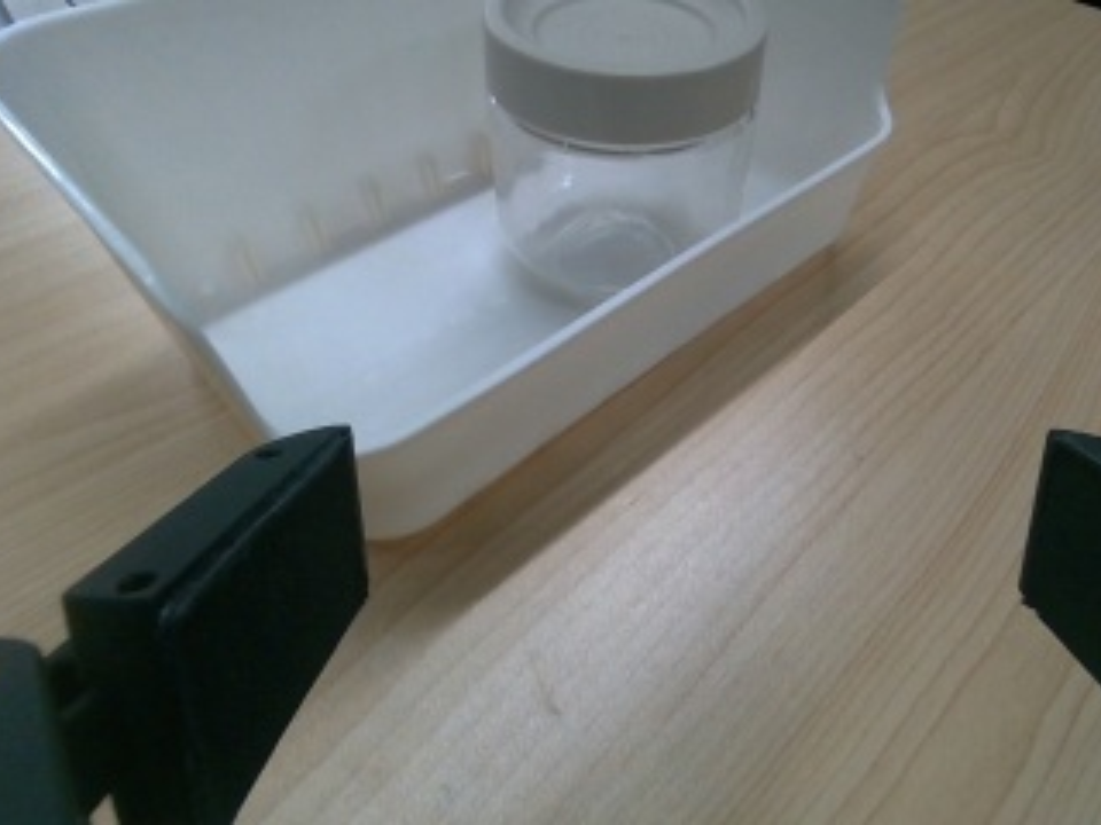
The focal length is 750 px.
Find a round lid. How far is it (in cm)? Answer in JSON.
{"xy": [631, 73], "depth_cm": 18.1}
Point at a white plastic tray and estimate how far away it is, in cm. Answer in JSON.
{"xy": [252, 128], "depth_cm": 23.3}
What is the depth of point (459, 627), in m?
0.185
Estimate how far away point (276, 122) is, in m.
0.237
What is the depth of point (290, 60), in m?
0.231
